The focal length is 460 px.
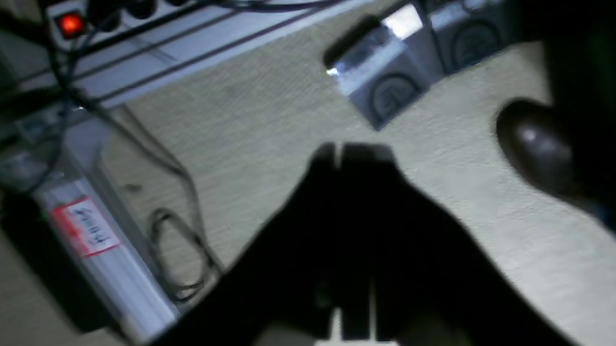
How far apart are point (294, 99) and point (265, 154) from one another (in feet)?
0.293

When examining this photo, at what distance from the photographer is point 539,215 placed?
27.68 inches

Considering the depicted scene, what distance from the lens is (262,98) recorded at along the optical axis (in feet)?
2.098

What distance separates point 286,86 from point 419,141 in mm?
203

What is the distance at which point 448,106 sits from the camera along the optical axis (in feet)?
2.084

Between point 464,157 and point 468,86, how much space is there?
10.6 centimetres

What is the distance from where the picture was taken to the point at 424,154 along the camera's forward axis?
2.160ft

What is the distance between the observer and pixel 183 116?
0.643m

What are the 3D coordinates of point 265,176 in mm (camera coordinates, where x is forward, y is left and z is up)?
(682, 58, -6)

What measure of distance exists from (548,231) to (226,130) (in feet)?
1.761

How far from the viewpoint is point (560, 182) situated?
0.607 m

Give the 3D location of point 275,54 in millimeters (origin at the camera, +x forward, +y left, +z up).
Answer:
(619, 40, 154)

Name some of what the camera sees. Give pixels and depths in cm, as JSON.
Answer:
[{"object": "dark shoe", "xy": [534, 145], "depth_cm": 60.7}]

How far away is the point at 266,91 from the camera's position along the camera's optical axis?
2.089 ft

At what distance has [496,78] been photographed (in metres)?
0.622
